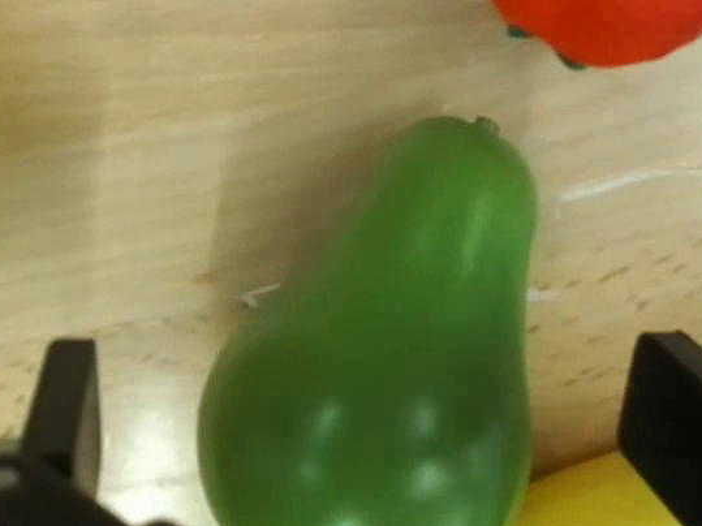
Tell me how far into the scene the surface at (435, 129) sits, measured from the camera. (Unit: millimeters)
Answer:
182 millimetres
Say the depth of the surface at (150, 194). (Unit: millimeters)
Answer:
202 millimetres
If I'm looking through this camera, how far away is the surface at (649, 479)? (Unit: millimeters)
Answer:
160 millimetres
depth of the surface at (65, 8)
(Unit: millimeters)
Answer:
190 millimetres
Of the surface at (357, 246) and the surface at (65, 236), which one is farther from the camera?
Answer:
the surface at (65, 236)
Estimate how far from the lens the surface at (511, 413) is. (Unit: millimeters)
Answer:
161 millimetres
How much distance lies between the surface at (435, 129) and the surface at (65, 8), point to point? (Unit: millimeters)
Answer:
77 millimetres
